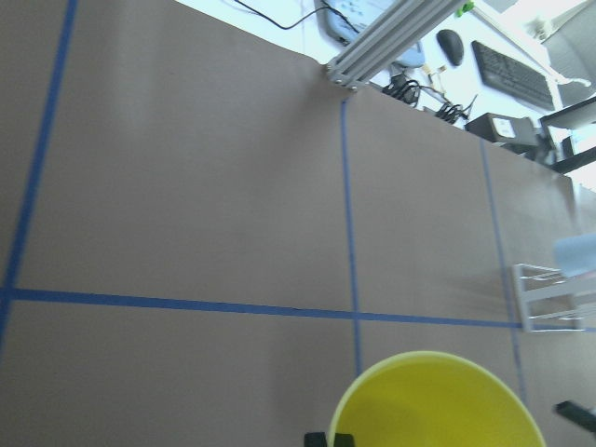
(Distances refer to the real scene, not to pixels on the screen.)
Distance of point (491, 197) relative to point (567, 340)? ~34.5 cm
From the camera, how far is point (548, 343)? ~86.3 cm
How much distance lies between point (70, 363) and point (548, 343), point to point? ~85.7 cm
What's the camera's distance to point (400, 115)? ~78.9 cm
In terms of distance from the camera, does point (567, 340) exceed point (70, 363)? yep
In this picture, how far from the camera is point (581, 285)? ~75.7 cm
